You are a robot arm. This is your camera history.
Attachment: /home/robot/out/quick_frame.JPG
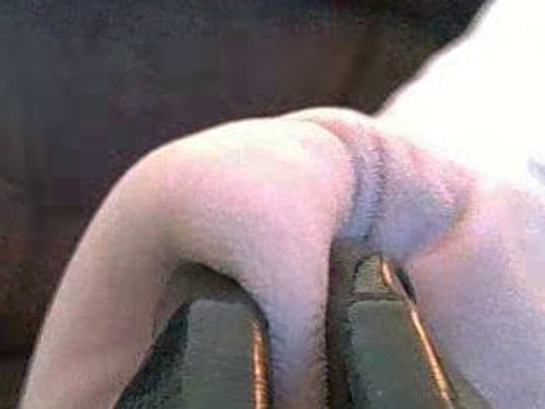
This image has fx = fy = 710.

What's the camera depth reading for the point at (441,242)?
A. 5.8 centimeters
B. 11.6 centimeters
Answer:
B
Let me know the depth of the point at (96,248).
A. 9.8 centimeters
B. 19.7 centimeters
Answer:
A
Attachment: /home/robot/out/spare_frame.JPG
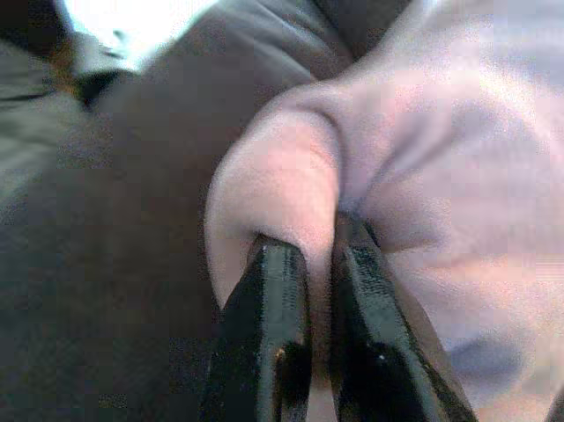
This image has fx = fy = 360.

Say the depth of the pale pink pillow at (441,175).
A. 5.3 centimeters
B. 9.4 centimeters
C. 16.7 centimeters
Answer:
B
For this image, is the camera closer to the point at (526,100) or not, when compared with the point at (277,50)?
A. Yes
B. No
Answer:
A
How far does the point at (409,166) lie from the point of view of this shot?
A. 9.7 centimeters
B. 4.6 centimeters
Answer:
A
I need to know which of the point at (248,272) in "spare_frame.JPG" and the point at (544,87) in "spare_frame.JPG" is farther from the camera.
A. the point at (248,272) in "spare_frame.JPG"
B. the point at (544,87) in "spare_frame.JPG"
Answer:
B
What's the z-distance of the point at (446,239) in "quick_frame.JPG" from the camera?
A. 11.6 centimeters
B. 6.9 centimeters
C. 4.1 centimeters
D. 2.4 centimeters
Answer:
A
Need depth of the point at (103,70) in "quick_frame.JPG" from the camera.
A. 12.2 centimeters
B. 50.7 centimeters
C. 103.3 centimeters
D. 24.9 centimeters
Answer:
B
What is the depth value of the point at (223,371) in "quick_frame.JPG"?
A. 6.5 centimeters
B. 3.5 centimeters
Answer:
A
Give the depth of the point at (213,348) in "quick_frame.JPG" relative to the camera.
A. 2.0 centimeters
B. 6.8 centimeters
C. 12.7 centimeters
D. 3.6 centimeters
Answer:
B
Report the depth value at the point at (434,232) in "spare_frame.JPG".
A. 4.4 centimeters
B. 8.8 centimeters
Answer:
B
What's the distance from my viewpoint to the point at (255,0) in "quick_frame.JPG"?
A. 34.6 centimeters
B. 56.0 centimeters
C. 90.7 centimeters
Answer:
B
